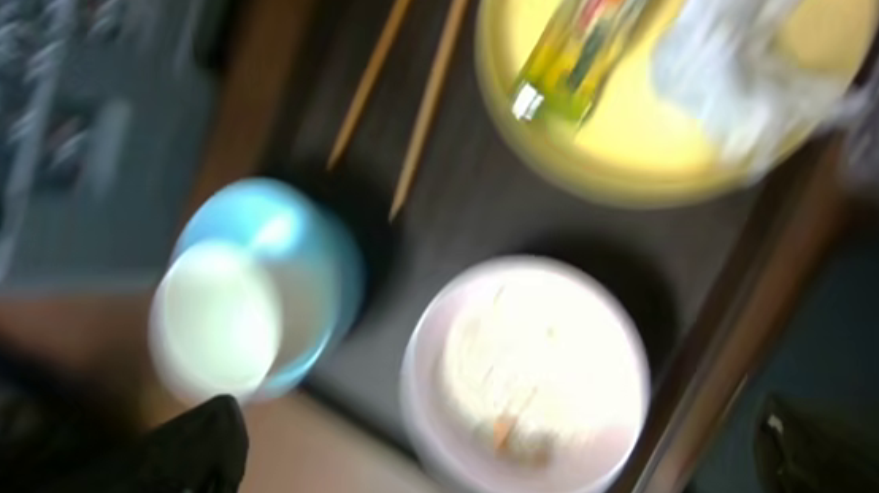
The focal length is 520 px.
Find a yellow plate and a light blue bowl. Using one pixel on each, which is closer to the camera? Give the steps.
Yellow plate: at (637, 162), depth ~ 27.2 cm
Light blue bowl: at (259, 217), depth ~ 32.7 cm
Depths: 27.2 < 32.7
Answer: yellow plate
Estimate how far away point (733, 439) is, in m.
0.26
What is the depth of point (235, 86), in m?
0.36
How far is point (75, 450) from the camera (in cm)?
38.5
